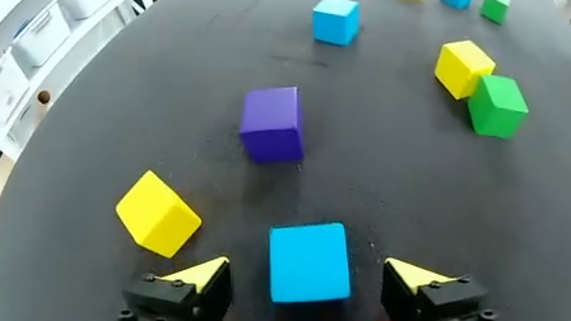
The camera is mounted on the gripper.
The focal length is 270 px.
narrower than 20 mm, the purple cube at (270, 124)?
No
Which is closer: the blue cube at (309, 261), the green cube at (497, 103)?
blue cube
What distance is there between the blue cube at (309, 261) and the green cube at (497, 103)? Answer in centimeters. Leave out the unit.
14.0
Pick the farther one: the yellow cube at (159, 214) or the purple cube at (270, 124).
purple cube
